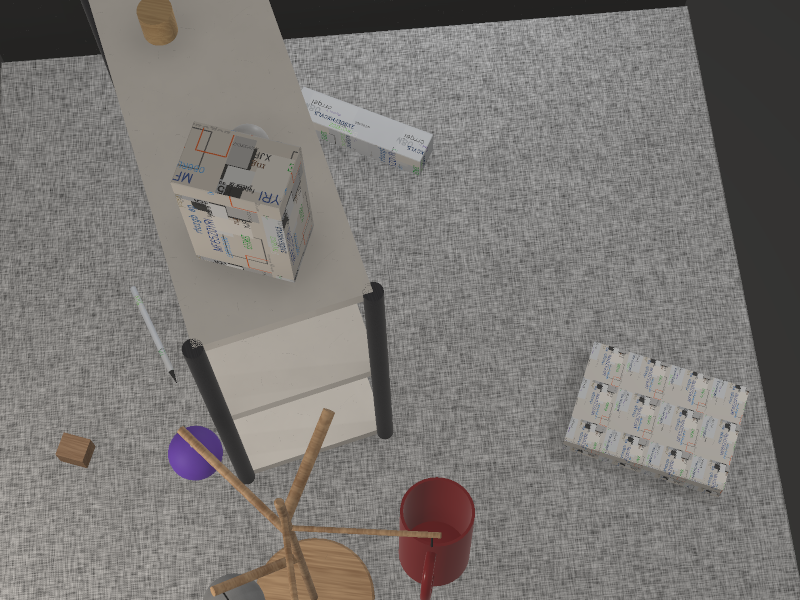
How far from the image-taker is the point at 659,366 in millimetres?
1742

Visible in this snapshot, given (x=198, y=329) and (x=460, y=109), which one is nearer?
(x=198, y=329)

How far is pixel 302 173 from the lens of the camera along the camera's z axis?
1.261 meters

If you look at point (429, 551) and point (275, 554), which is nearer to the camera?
point (429, 551)

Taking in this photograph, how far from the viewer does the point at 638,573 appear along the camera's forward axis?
66.02 inches

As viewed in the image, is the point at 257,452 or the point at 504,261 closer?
the point at 257,452

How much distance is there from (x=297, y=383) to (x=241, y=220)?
1.081ft

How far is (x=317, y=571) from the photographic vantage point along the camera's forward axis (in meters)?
1.670

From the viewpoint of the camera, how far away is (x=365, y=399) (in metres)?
1.749

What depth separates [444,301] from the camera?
1.815 m

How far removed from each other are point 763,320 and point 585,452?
891 mm

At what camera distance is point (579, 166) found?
188.7 cm

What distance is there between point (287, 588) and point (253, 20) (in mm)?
657

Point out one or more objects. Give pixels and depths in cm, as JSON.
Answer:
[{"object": "box", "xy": [244, 200], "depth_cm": 120.8}, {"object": "ball", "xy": [190, 457], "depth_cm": 144.9}]

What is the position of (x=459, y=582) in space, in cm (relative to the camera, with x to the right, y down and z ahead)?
(7.0, 33.3, 167.6)

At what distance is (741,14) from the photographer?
274.4cm

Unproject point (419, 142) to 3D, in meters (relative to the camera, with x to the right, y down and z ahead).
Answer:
(0.026, -0.206, 1.859)

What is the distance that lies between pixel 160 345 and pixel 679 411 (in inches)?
25.54
